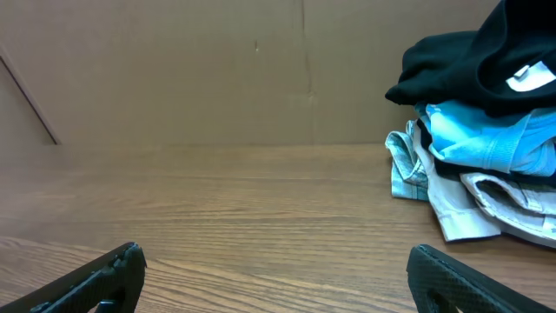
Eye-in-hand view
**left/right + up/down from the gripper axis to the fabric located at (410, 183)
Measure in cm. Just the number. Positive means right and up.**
[19.0, -13.2]

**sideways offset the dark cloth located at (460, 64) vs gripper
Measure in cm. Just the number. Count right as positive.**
19.6

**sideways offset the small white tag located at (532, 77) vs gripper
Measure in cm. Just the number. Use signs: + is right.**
24.9

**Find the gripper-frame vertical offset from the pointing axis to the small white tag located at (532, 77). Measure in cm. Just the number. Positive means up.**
2.7

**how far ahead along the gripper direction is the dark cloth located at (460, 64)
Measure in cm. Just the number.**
24.0

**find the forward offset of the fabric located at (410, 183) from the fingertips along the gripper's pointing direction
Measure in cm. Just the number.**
27.6

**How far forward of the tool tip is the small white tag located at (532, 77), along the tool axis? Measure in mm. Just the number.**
209

